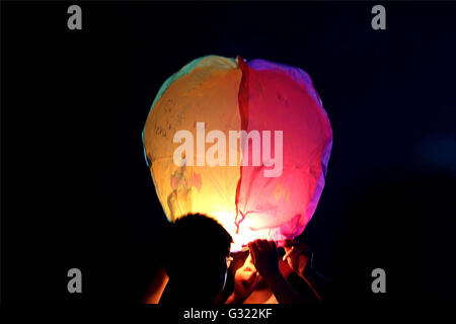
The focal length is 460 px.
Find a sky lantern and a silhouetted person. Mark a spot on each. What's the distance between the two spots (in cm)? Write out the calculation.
Sky lantern: pixel (240, 147), depth ≈ 150.5 cm
Silhouetted person: pixel (196, 259), depth ≈ 140.8 cm
Difference in the image plane ≈ 37.2 cm
Depth difference = 150.5 - 140.8 = 9.7 cm
Straight-line distance = sqrt(difference in the image plane^2 + depth difference^2) = sqrt(37.2^2 + 9.7^2) = 38.4 cm
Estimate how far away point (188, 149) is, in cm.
155.7
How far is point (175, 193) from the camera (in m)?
1.583
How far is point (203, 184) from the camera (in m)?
1.531
